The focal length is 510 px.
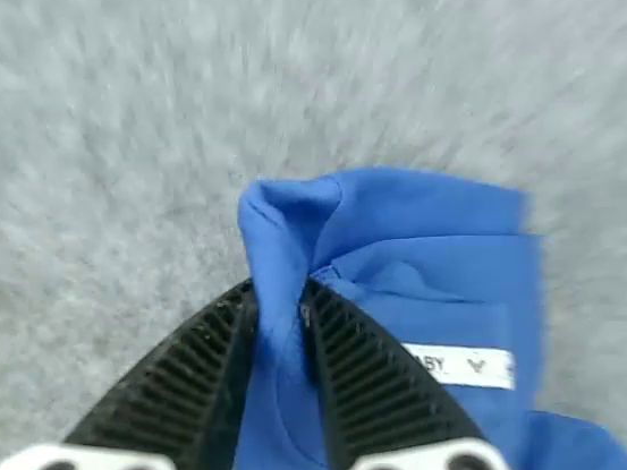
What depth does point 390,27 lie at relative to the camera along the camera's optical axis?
0.183m

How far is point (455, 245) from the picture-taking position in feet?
0.607

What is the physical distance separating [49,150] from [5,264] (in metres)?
0.043

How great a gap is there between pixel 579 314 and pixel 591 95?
8.8 cm

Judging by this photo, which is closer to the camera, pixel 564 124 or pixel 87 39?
pixel 87 39

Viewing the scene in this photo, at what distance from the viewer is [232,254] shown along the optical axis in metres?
0.189

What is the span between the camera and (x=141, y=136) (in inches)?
6.93

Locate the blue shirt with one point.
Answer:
(414, 258)

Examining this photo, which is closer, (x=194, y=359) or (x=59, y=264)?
(x=194, y=359)

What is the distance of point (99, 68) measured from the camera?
0.556 ft

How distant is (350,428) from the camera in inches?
3.50

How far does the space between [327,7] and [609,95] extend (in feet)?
0.374

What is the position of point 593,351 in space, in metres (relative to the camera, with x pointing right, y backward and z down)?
(0.119, -0.224, 0.050)

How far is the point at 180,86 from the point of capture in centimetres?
17.5

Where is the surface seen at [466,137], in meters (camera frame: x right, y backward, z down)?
(0.057, -0.195, -0.036)

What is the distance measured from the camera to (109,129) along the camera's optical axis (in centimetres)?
17.4

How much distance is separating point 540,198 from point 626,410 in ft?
0.357

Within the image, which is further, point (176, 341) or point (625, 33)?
point (625, 33)
